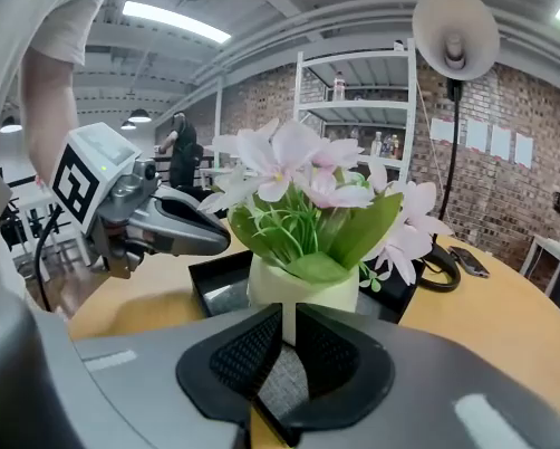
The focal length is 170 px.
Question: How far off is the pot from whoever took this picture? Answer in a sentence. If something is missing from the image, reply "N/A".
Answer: As far as I can tell, the pot is 134mm from the camera.

